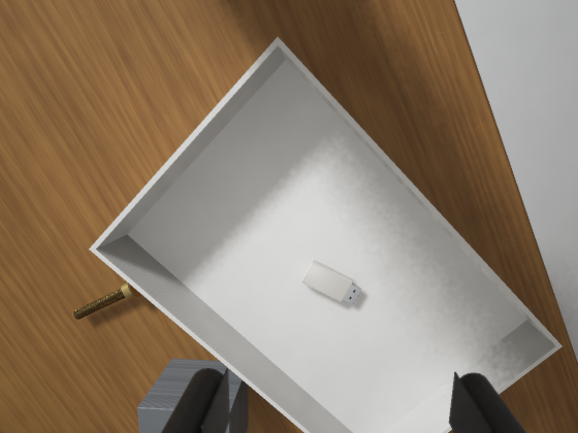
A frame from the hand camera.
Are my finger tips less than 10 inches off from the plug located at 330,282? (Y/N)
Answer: Y
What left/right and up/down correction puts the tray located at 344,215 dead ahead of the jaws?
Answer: Right by 0.4 inches, then up by 1.7 inches
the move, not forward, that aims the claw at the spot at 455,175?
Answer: Right by 3.6 inches, then up by 2.8 inches
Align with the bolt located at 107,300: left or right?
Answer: Left
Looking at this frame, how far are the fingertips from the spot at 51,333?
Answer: 11.4 inches
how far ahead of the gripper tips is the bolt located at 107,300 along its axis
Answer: 6.1 inches
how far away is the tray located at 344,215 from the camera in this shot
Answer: 11.4 inches
